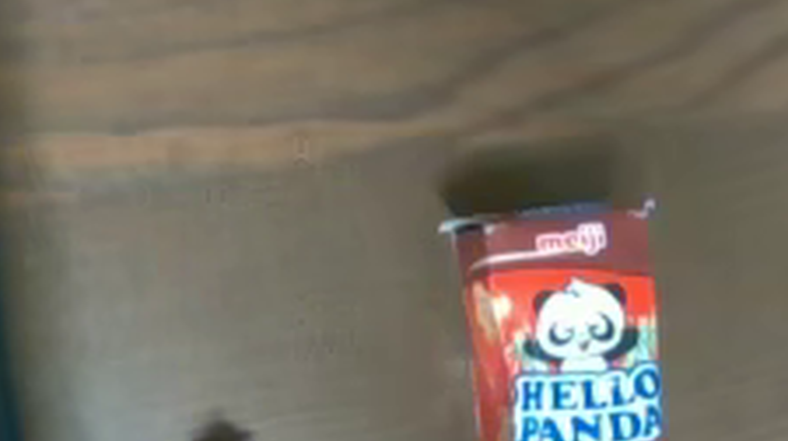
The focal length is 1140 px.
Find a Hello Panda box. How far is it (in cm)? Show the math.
Position in the image: (558, 285)
Opposite edges: (482, 429), (660, 409)
Span in the image = sqrt((660 - 482)^2 + (429 - 409)^2) = 179 px
Physical span: about 6.0 cm
Distance from the camera = focal length * physical span / span in the image = 1140 * 6.0 / 179 = 38.2 cm
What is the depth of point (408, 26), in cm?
41.9
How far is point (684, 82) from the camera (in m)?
0.438
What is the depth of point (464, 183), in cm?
42.3
